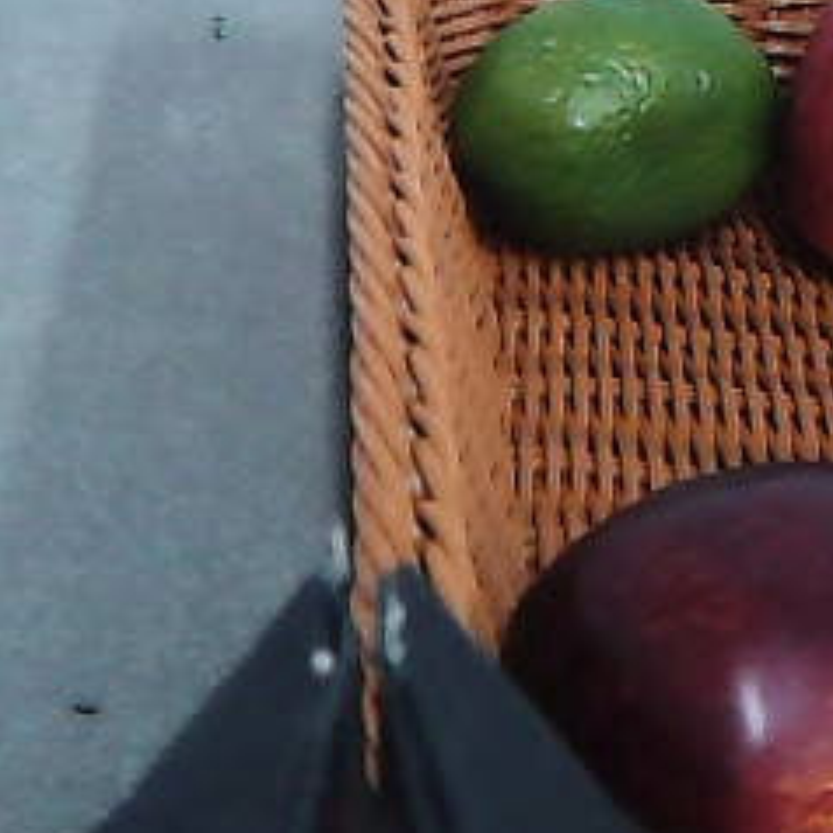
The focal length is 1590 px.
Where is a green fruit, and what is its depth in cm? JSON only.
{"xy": [607, 131], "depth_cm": 33.3}
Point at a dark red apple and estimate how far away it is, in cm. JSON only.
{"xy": [771, 656], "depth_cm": 19.1}
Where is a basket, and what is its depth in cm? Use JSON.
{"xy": [530, 393], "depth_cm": 31.8}
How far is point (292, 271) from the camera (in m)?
0.366
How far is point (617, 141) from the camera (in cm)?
33.3
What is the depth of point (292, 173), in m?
0.404
